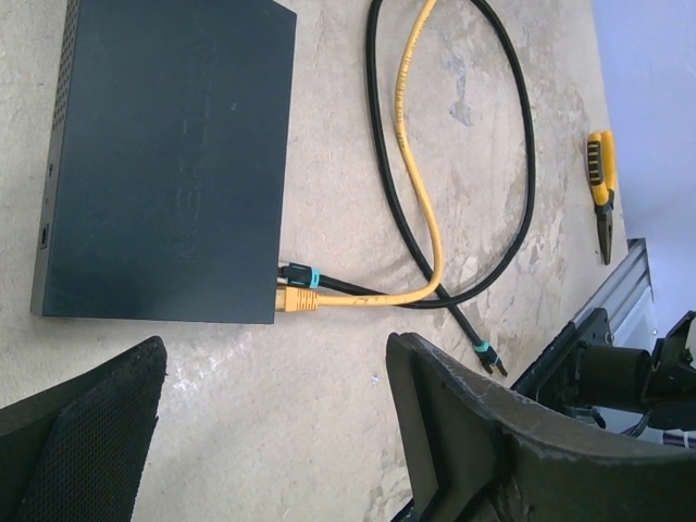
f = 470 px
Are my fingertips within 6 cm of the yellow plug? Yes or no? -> No
